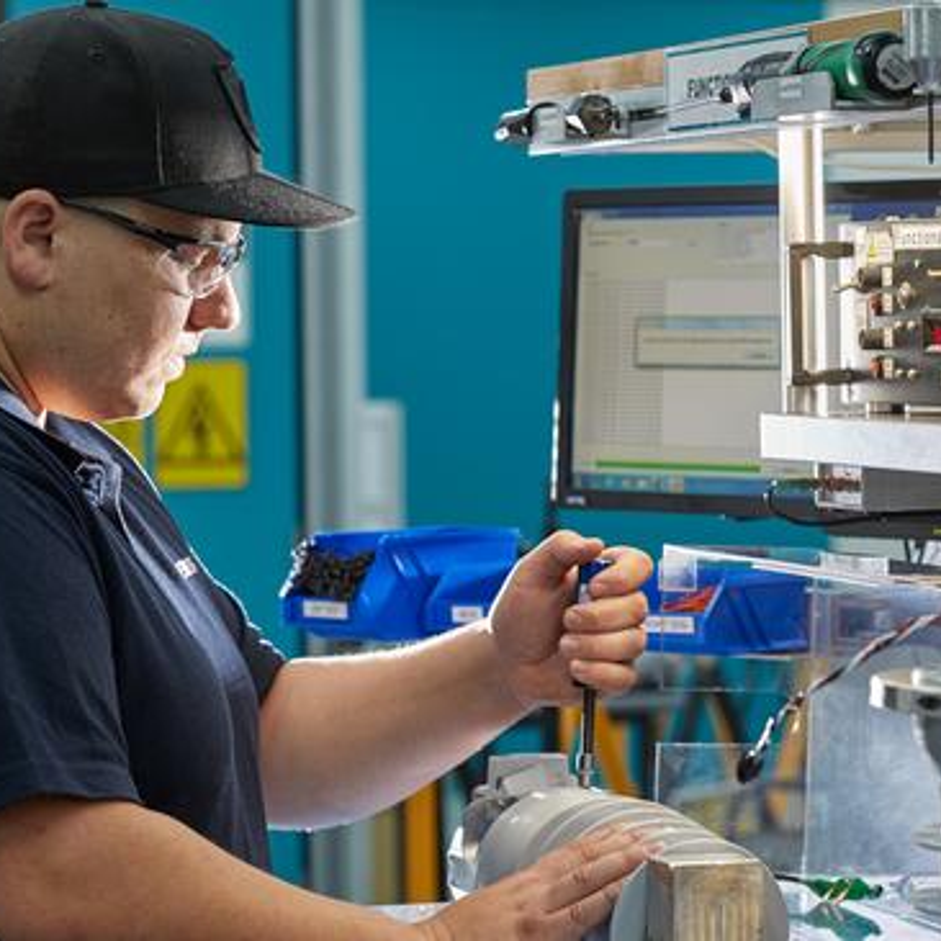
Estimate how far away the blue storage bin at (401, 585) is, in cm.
352.5
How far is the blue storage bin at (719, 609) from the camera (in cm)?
283.6
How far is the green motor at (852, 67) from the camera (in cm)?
252.4
